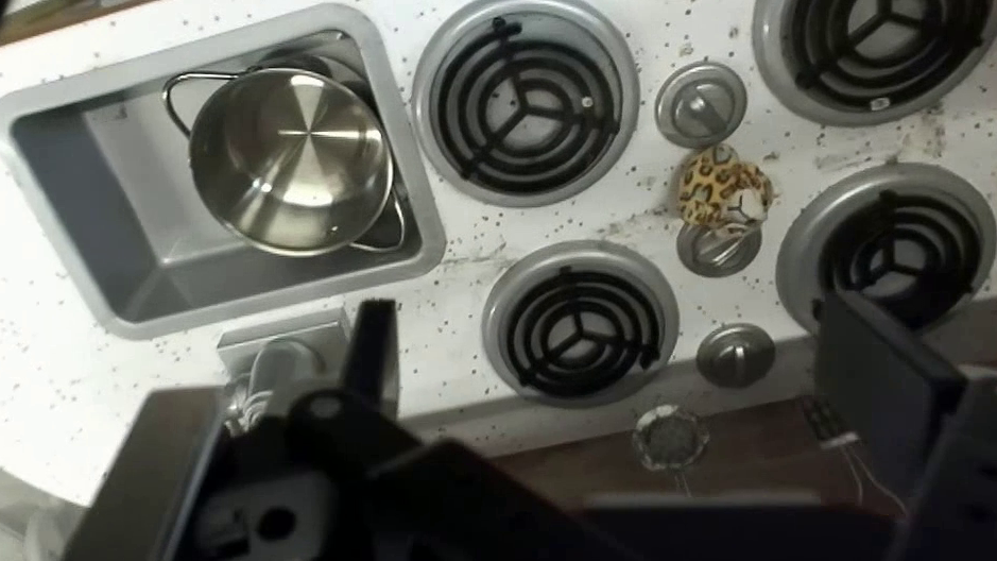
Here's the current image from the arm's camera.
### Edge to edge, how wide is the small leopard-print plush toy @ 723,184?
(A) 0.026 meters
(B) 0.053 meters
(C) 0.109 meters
(B) 0.053 meters

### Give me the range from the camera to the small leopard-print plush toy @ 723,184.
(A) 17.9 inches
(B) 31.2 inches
(A) 17.9 inches

